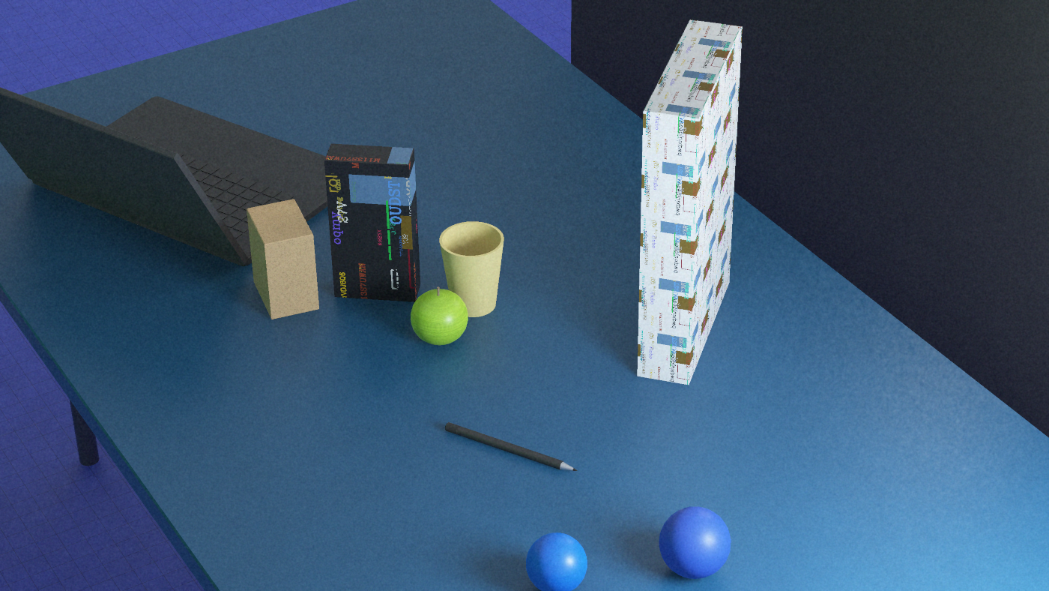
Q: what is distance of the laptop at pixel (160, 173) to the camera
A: 2.36 m
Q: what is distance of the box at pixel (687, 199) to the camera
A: 2.16 m
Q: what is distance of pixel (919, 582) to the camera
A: 2.04 m
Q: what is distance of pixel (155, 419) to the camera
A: 2.25 m
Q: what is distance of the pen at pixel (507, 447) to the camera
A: 2.20 m
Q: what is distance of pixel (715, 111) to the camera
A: 2.19 m
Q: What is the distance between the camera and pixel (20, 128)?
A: 2.48 m
